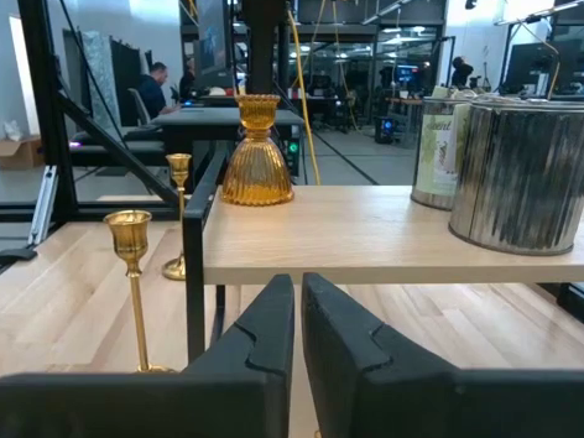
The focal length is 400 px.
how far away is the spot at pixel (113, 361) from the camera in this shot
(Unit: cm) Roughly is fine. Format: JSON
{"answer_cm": 36}
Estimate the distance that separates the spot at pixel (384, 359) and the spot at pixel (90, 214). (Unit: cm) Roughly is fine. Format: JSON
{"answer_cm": 79}
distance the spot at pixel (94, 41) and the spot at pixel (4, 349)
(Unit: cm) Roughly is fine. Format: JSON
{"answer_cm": 373}
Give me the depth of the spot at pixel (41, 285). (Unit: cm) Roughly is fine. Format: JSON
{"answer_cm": 50}
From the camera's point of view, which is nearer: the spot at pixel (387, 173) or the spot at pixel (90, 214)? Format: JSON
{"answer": "spot at pixel (90, 214)"}
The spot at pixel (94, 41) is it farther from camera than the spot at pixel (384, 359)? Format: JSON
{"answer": true}
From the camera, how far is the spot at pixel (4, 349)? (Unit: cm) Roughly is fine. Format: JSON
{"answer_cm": 38}
